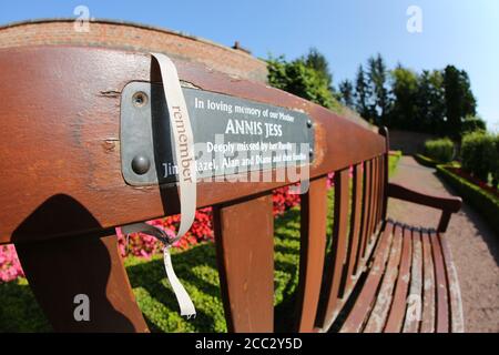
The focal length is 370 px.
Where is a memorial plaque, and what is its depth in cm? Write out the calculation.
Position in the image: (213, 135)
Edges: (122, 133), (313, 138)
Span in the image = sqrt((313 - 122)**2 + (138 - 133)**2) = 191 px
Physical span ~ 15.4 cm
Distance = focal length * physical span / span in the image = 370 * 15.4 / 191 = 29.8 cm
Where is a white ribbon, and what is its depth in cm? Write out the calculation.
Position in the image: (184, 178)
Edges: (169, 58), (182, 313)
Span in the image = sqrt((182 - 169)**2 + (313 - 58)**2) = 255 px
Physical span ~ 17.9 cm
Distance = focal length * physical span / span in the image = 370 * 17.9 / 255 = 26.0 cm
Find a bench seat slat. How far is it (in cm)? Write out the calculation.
Position in the image: (386, 290)
Edges: (374, 332), (400, 237)
Span in the image = sqrt((400 - 374)**2 + (332 - 237)**2) = 98 px
Physical span ~ 22.3 cm
Distance = focal length * physical span / span in the image = 370 * 22.3 / 98 = 84.2 cm
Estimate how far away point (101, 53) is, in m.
0.243
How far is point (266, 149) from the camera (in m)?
0.353
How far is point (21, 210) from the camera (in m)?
0.228
